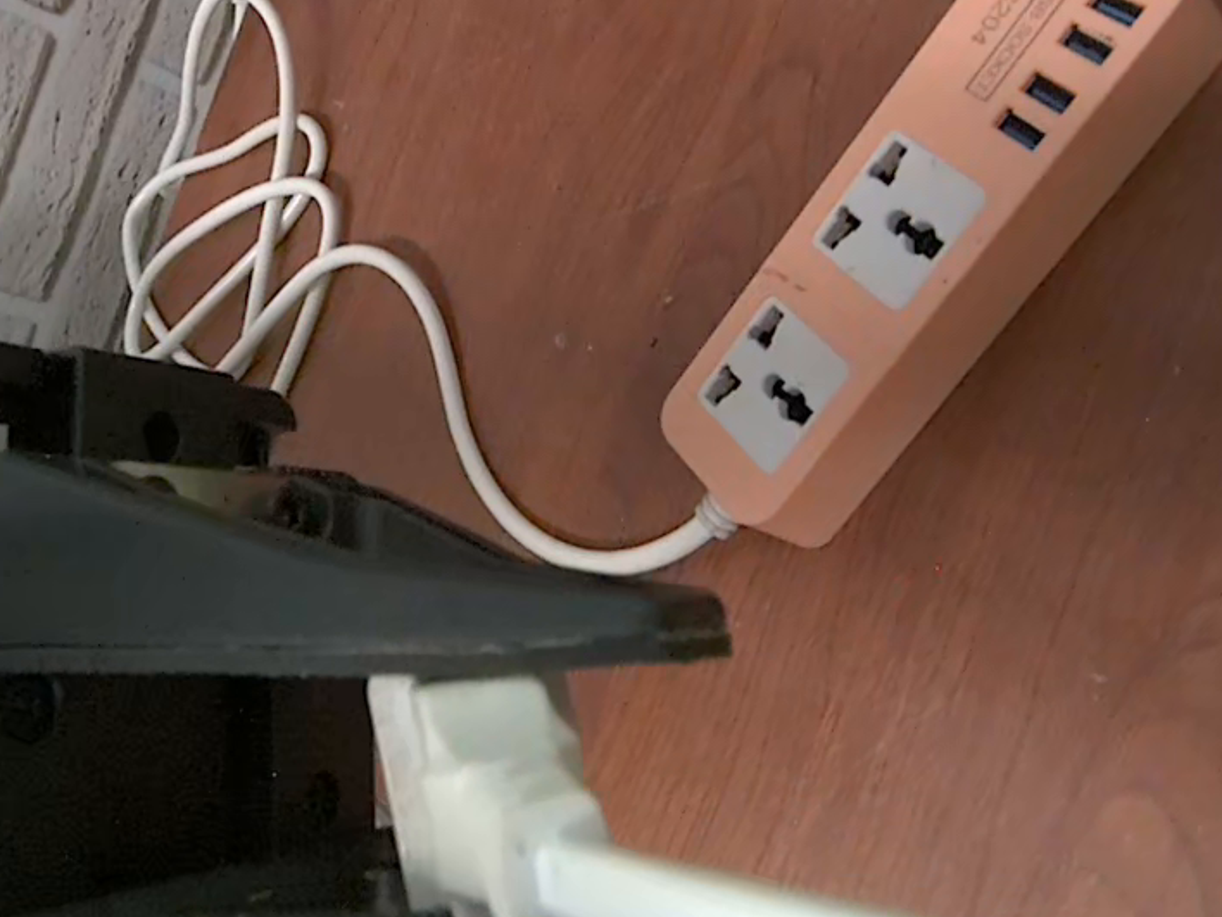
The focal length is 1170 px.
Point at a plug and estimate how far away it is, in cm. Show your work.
Position in the image: (1079, 40)
Endpoints: (847, 150), (1027, 293)
Size in the image = √((1027 - 847)² + (293 - 150)²) = 230 px
Physical size ≈ 5.5 cm
Distance = focal length · physical size / size in the image = 1170 · 5.5 / 230 = 28.0 cm
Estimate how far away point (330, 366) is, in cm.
50.0
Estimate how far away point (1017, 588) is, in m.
0.282
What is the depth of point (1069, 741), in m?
0.266
